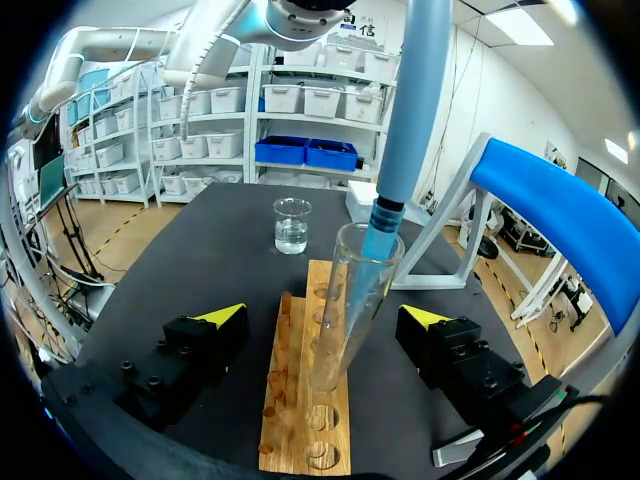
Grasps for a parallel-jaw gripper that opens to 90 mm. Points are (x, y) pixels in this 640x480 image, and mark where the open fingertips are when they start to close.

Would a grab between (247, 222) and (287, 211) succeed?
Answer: No

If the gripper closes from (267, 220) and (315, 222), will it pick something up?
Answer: Yes

